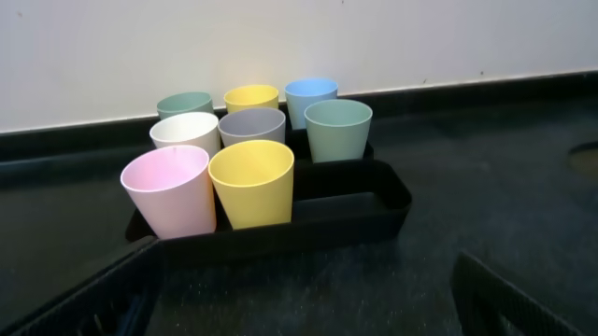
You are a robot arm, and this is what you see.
> What's the depth to the point at x=574, y=296? Use a full sentence.
From where the picture was taken, the point at x=574, y=296 is about 0.235 metres away.
> What's the depth to the point at x=501, y=169? Use a full sentence.
From where the picture was taken, the point at x=501, y=169 is about 0.386 metres away.
> What's the depth to the point at x=414, y=270? Use a full sentence.
From where the picture was taken, the point at x=414, y=270 is about 0.267 metres away.
